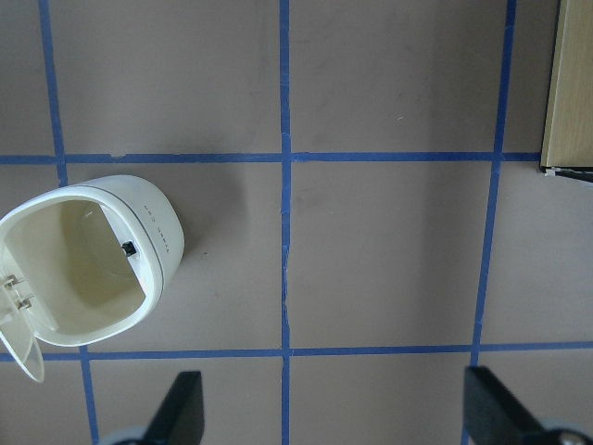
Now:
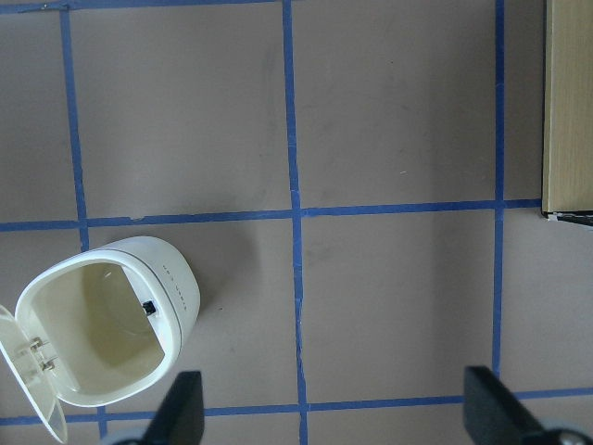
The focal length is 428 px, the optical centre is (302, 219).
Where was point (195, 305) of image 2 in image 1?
[178, 248]
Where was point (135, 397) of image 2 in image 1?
[116, 337]
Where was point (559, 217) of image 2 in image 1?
[557, 172]
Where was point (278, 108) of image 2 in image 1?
[271, 42]
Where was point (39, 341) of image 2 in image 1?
[14, 279]
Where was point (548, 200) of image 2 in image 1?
[548, 154]
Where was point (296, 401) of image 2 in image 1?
[279, 346]
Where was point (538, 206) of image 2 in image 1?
[537, 160]
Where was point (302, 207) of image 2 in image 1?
[293, 151]
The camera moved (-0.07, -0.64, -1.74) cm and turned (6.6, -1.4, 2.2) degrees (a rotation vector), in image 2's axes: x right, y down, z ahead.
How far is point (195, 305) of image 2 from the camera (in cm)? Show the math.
In image 1: (178, 248)
Lens distortion: small
Corrected for the turn = (178, 248) rotated by (-6.6, 1.4, -2.2) degrees = (190, 302)
Shift in x = 190 - 195 = -5 px, too small to triangulate
Depth ≈ 45.4 cm
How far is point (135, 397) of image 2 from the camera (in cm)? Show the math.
In image 1: (116, 337)
Lens distortion: small
Corrected for the turn = (116, 337) rotated by (-6.6, 1.4, -2.2) degrees = (127, 398)
Shift in x = 127 - 135 = -8 px, too small to triangulate
Depth ≈ 51.6 cm
